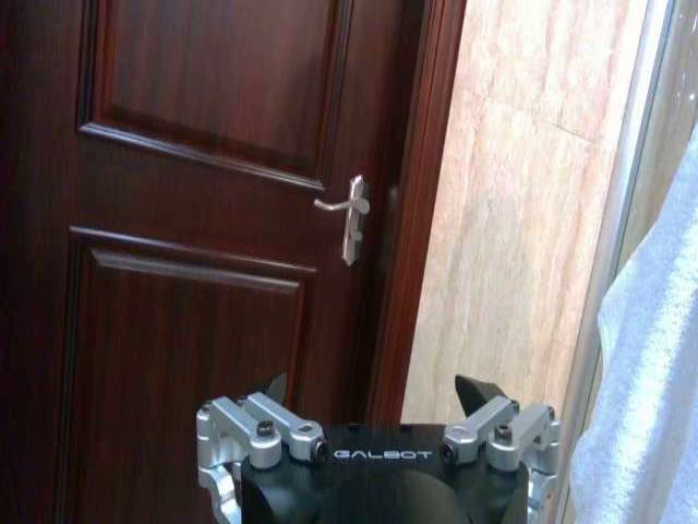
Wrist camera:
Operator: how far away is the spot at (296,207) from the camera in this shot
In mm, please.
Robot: That's 713 mm.
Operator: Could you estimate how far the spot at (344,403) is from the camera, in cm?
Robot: Roughly 79.1 cm.
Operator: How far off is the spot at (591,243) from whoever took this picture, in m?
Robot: I'd say 0.867 m.
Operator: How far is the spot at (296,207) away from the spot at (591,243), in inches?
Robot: That's roughly 28.3 in.
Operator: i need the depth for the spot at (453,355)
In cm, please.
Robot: Depth: 76.3 cm.
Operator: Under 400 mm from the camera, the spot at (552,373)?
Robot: no
